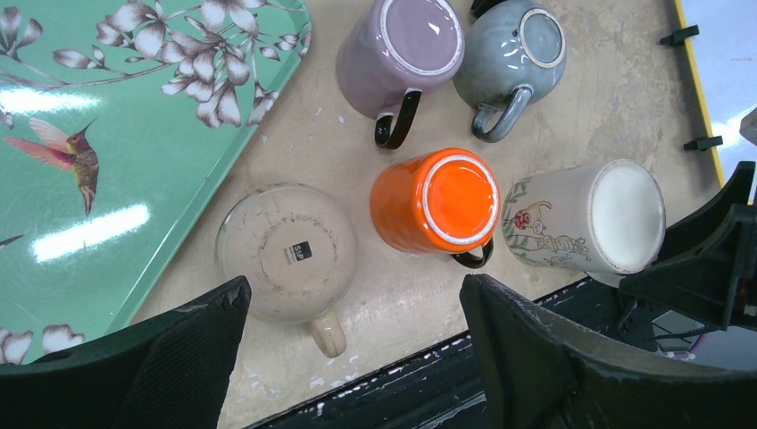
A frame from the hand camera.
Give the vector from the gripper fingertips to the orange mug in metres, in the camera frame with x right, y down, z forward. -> 0.046, -0.043, 0.142
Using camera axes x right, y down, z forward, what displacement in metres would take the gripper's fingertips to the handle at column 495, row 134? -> 0.112, -0.103, 0.209
